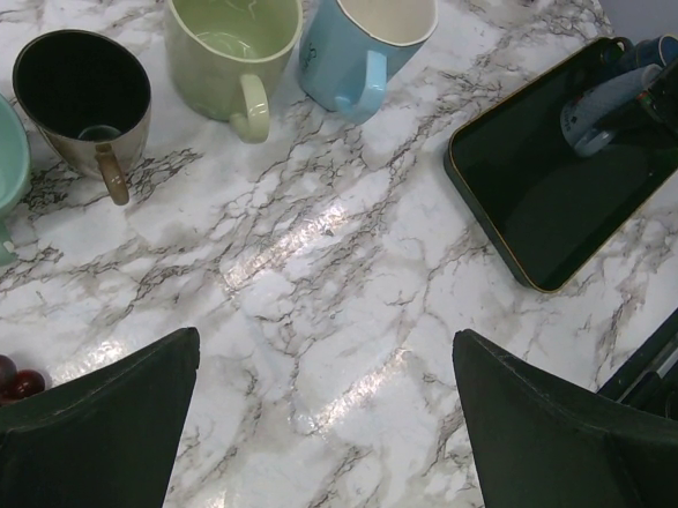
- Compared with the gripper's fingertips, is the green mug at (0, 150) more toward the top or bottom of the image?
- The green mug at (0, 150) is nearer the top of the image than the gripper's fingertips.
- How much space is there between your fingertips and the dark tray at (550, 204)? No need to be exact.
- 41 cm from the fingertips.
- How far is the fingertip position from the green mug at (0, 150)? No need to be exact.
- 27 cm away.
